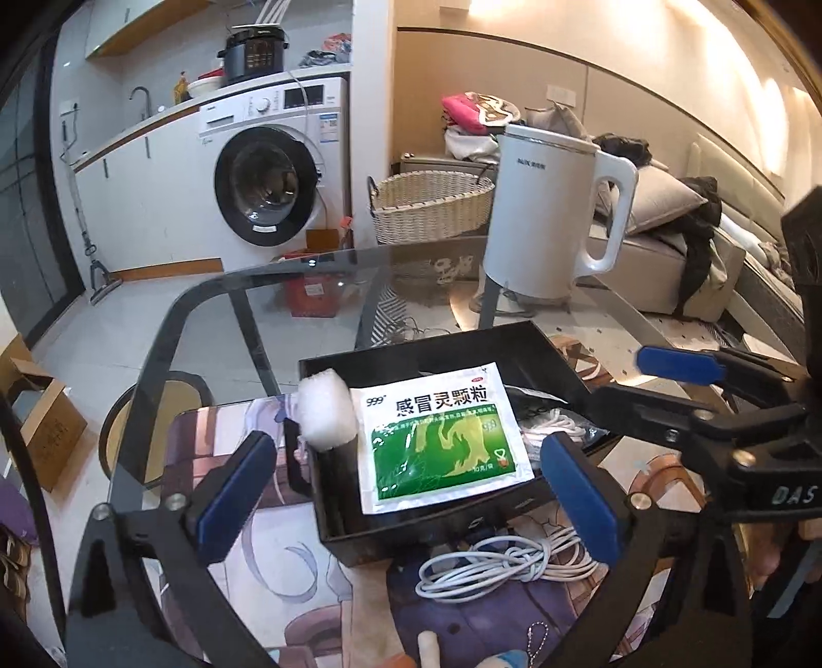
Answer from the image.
width (the green packet) ... 84 mm
more remote of the white kettle and the green packet ... the white kettle
